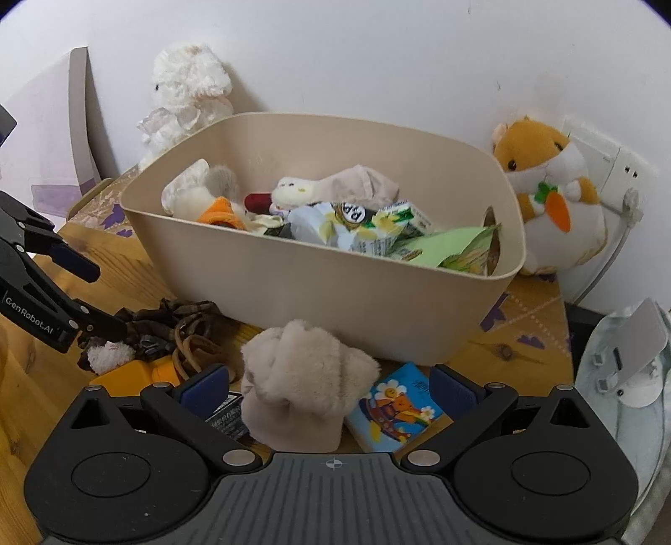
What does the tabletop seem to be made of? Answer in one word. Wood
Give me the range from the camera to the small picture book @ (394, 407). 7.7 inches
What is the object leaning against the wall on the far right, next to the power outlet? It is an orange and white plush animal holding a carrot.
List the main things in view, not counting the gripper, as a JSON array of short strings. ["beige bin", "orange and white plush animal", "white fluffy plush toy", "snack wrappers", "beige fuzzy plush item", "small blue picture book", "brown hair accessories", "wall outlet", "wooden table"]
